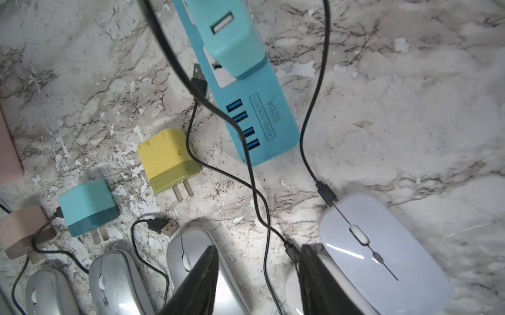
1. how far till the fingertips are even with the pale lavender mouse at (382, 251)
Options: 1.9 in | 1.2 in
1.2 in
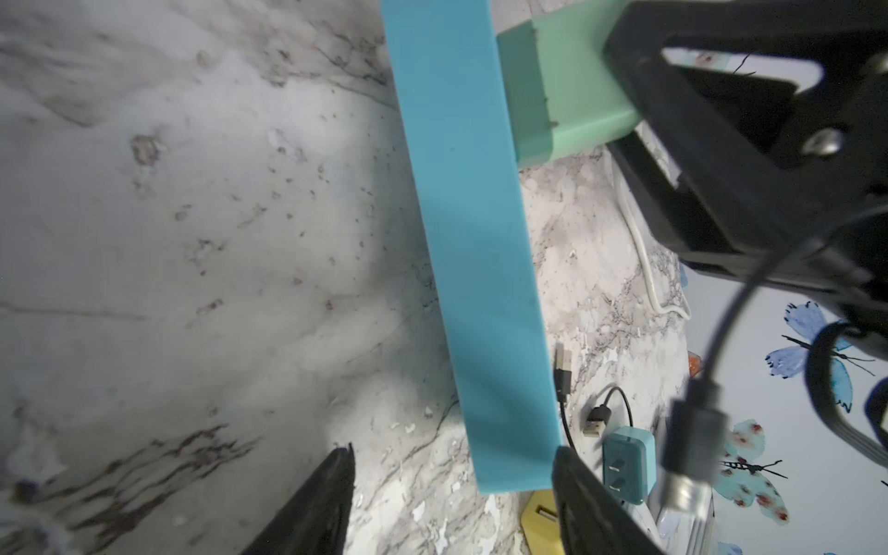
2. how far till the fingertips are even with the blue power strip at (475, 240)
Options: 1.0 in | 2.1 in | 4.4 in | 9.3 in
1.0 in
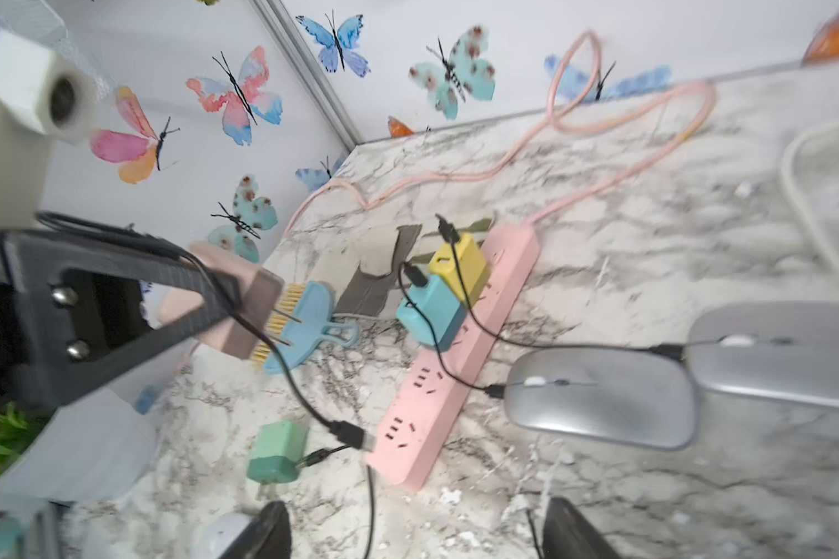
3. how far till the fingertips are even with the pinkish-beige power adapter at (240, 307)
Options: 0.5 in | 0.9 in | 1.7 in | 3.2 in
3.2 in
